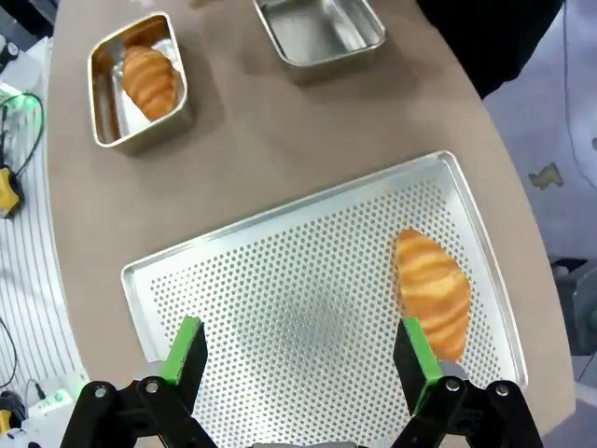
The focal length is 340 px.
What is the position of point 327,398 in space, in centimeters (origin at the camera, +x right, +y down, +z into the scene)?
(3.0, 18.0, 33.2)

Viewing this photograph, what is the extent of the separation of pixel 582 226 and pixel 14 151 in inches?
82.81

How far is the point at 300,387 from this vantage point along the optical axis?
1.101 feet

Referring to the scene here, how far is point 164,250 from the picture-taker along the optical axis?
36.8cm

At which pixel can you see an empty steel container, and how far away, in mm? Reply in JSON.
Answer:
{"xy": [319, 27], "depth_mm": 401}

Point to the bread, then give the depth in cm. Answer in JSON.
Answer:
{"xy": [435, 291], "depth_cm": 29.5}

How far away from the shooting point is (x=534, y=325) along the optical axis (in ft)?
1.078

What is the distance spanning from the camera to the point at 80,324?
0.360 m

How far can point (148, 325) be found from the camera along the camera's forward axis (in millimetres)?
355

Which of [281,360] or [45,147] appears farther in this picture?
[45,147]

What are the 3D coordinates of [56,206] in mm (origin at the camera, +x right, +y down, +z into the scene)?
(-340, -33, 387)

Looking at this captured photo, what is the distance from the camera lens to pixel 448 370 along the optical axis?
0.100 m

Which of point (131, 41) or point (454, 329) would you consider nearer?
point (454, 329)

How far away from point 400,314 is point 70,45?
669 mm

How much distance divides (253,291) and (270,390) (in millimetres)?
110

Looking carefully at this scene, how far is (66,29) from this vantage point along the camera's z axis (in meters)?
0.444

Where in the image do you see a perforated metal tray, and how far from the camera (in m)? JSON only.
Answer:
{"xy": [308, 308], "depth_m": 0.349}

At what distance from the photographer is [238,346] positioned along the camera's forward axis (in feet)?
1.141

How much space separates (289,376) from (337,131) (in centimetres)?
27.7

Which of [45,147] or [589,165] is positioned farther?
[589,165]
